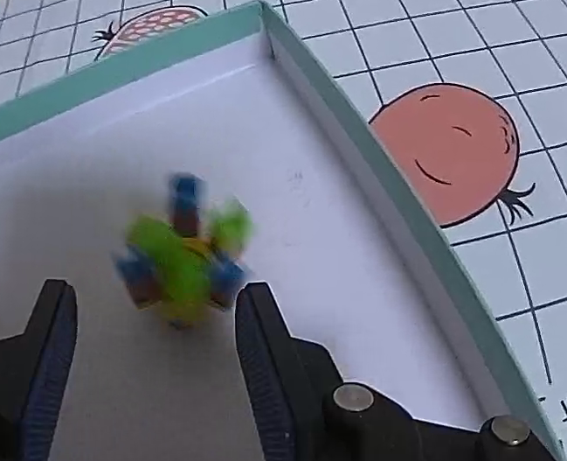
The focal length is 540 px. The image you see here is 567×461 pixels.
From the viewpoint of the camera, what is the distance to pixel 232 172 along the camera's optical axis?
0.202m

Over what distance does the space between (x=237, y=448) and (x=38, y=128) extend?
0.156 metres

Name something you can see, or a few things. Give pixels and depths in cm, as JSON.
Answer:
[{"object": "blurred multicoloured toy", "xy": [184, 258], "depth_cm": 14.5}]

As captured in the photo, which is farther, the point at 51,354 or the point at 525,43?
the point at 525,43

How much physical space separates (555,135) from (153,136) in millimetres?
167

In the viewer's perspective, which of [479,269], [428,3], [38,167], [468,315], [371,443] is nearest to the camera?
[371,443]

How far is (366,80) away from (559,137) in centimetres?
8.7

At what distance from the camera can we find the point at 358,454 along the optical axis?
0.071 meters

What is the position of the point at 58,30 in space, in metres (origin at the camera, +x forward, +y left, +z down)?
(0.275, 0.127, -0.115)

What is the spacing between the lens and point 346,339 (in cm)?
16.5

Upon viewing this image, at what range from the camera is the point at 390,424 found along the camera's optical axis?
7.6 centimetres

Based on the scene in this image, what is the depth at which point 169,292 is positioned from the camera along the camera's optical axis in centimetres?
15.1

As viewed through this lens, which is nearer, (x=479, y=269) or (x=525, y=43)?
(x=479, y=269)

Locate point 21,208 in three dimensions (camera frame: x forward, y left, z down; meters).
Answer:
(0.205, 0.108, -0.007)

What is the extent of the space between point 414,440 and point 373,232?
0.373ft

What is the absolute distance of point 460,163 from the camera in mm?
195

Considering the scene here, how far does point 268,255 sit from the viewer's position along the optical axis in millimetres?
183

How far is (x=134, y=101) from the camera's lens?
220 millimetres
